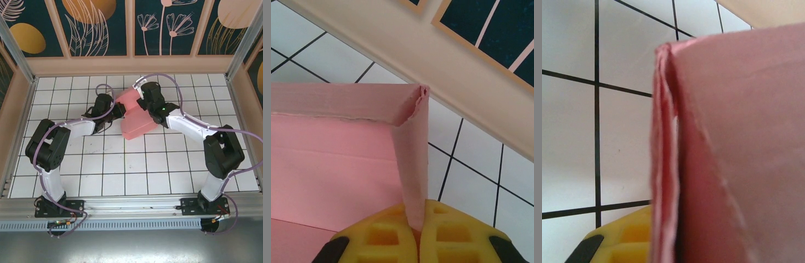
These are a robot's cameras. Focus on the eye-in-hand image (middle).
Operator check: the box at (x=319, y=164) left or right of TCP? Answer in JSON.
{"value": "left"}
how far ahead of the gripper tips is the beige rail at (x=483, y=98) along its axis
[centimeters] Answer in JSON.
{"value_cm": 33.5}
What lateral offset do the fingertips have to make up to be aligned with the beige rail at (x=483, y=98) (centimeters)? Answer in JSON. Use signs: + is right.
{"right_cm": 13.5}
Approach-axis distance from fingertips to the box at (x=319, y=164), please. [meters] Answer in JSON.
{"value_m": 0.047}
